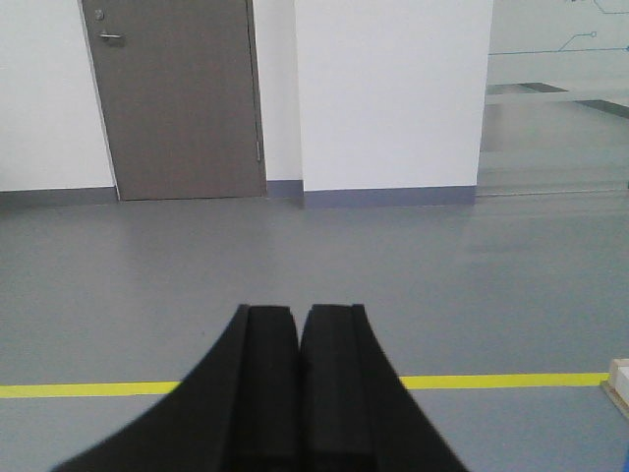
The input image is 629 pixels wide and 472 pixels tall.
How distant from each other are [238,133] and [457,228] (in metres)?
1.325

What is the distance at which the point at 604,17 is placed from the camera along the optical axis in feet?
8.000

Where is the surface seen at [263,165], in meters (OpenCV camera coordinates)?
(-0.225, -0.288, 2.887)

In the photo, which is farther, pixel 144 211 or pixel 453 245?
pixel 144 211

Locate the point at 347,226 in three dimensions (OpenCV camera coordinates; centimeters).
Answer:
(23.3, 6.4, 246.7)

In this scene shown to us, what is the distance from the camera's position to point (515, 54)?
2503 millimetres

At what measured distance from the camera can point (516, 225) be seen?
2.366 meters

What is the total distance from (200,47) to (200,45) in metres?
0.011

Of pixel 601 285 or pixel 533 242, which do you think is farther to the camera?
pixel 533 242

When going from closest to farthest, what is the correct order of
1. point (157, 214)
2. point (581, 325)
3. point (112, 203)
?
1. point (581, 325)
2. point (157, 214)
3. point (112, 203)

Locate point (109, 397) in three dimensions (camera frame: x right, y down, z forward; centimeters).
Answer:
(-55.0, 52.7, 140.4)

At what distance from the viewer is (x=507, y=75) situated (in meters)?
2.536

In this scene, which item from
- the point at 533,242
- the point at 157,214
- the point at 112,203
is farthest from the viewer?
the point at 112,203

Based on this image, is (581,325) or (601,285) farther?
(601,285)

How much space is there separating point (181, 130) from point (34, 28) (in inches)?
36.30

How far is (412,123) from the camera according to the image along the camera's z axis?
8.319 ft

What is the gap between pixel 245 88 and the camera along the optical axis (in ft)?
8.929

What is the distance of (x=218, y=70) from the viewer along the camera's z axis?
2693 millimetres

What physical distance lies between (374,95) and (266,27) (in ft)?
2.283

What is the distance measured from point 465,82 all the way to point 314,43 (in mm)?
784

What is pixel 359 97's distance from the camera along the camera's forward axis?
2495 millimetres

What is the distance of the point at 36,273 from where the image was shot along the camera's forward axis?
2157 millimetres

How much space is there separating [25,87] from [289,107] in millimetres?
1488
